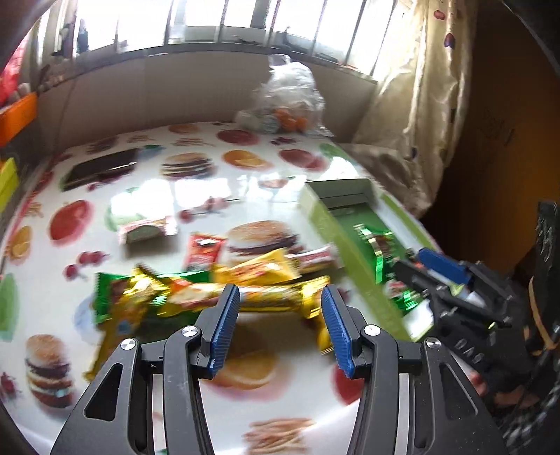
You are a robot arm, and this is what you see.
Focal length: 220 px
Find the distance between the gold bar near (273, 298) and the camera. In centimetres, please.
about 17.3 centimetres

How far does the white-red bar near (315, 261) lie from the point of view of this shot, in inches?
about 8.8 inches

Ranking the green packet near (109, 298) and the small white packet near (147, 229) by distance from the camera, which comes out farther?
the small white packet

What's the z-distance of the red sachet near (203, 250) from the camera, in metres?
about 0.209 metres

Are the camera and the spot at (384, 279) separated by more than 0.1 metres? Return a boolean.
true

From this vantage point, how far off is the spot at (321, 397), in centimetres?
about 14.7 centimetres

